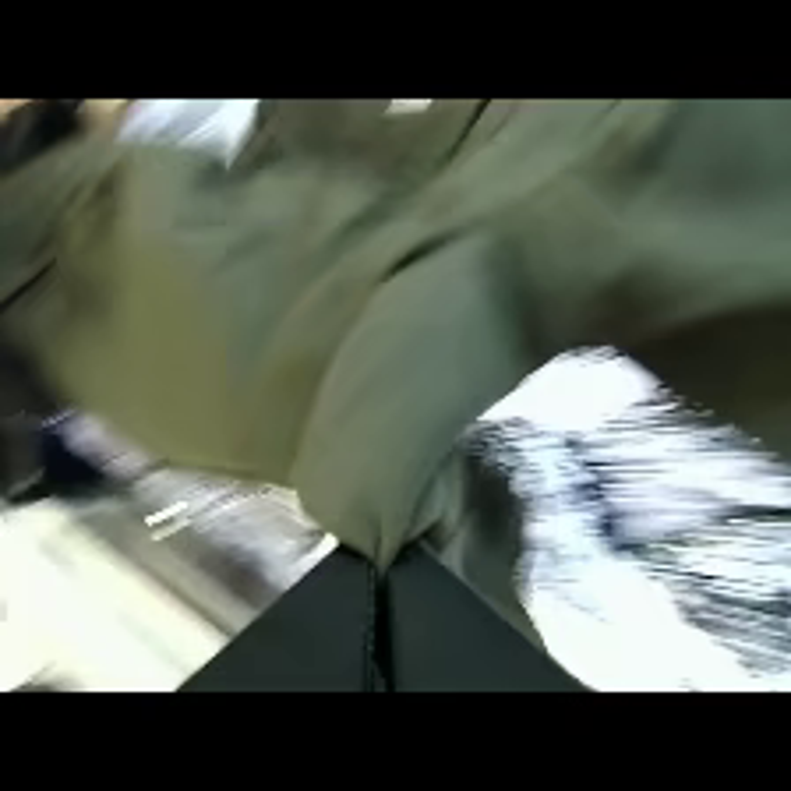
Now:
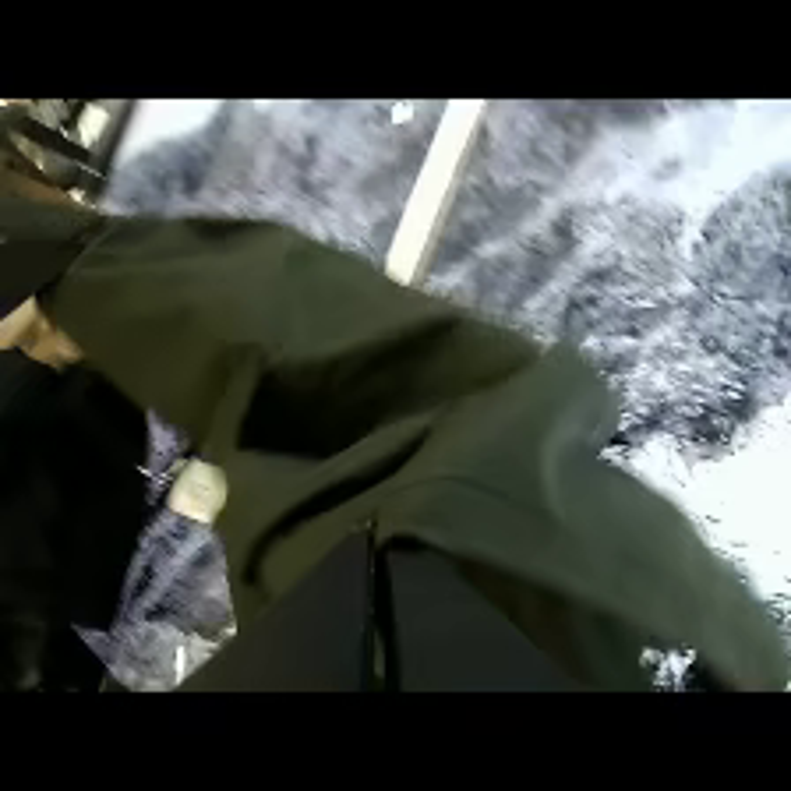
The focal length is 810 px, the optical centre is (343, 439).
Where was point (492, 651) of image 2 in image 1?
on the gripper
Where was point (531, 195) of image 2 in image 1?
out of view
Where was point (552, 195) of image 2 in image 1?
out of view
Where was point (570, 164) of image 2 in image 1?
out of view
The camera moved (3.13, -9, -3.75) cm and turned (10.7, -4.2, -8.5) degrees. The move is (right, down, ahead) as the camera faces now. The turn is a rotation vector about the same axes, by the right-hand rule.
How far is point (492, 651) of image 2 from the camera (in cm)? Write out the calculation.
In image 1: it moves with the camera, so can't triangulate
Estimated depth ≈ 11.0 cm
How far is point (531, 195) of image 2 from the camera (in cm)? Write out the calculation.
In image 1: out of view, so can't triangulate
Estimated depth ≈ 53.9 cm
